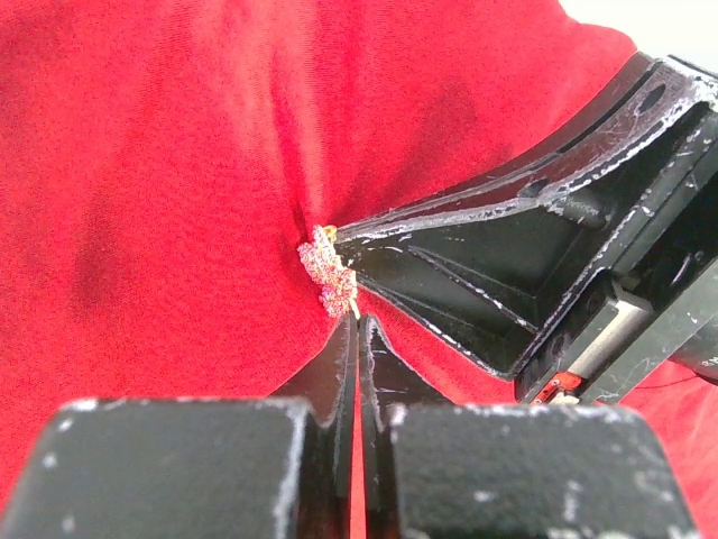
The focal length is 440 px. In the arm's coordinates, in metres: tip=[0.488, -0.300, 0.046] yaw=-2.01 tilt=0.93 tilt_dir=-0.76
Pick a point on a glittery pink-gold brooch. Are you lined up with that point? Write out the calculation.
Glittery pink-gold brooch: at (320, 258)
Going straight down, the gripper lands at: (330, 315)
Gap right in the picture ≈ -0.007 m
Gap up in the picture ≈ 0.023 m
Picture right, in the arm's axes = (cos(yaw), sin(yaw)) = (cos(-2.01), sin(-2.01)) = (-0.425, -0.905)
Picture up, in the arm's axes = (-sin(yaw), cos(yaw)) = (0.905, -0.425)
Move = gap right × picture right + gap up × picture up = -0.007 × (-0.425, -0.905) + 0.023 × (0.905, -0.425) = (0.024, -0.003) m
New position = tip + move = (0.488, -0.300) + (0.024, -0.003) = (0.512, -0.303) m
Distance to move = √(0.024² + (-0.003)²) = 0.024 m
Lined up (within 0.02 m)? 0.024 ≥ 0.02, so no
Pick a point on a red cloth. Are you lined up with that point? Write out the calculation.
Red cloth: at (181, 135)
Going straight down, the gripper lands at: (330, 315)
Gap right in the picture ≈ -0.055 m
Gap up in the picture ≈ 0.066 m
Picture right, in the arm's axes = (cos(yaw), sin(yaw)) = (cos(-2.01), sin(-2.01)) = (-0.425, -0.905)
Picture up, in the arm's axes = (-sin(yaw), cos(yaw)) = (0.905, -0.425)
Move = gap right × picture right + gap up × picture up = -0.055 × (-0.425, -0.905) + 0.066 × (0.905, -0.425) = (0.083, 0.022) m
New position = tip + move = (0.488, -0.300) + (0.083, 0.022) = (0.571, -0.278) m
Distance to move = √(0.083² + 0.022²) = 0.086 m
Lined up (within 0.02 m)? 0.086 ≥ 0.02, so no
